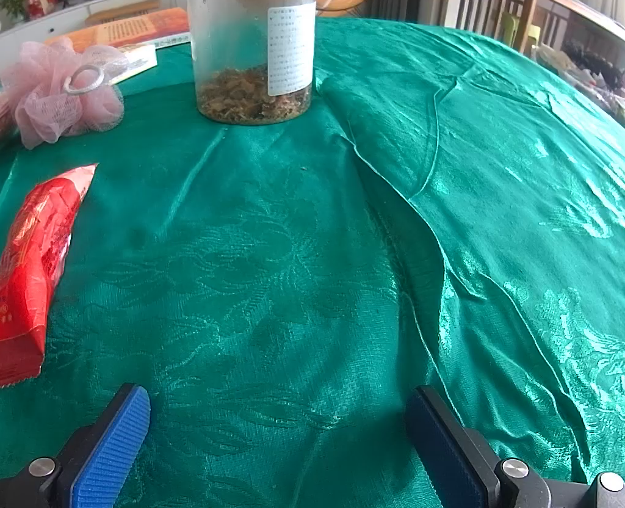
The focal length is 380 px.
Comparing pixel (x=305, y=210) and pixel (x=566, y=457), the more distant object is pixel (x=305, y=210).
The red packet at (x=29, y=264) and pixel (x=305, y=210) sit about twelve centimetres from each other.
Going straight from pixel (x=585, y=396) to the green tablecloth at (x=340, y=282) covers twelve centimetres.
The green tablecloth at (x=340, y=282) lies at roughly fifteen centimetres from the camera.
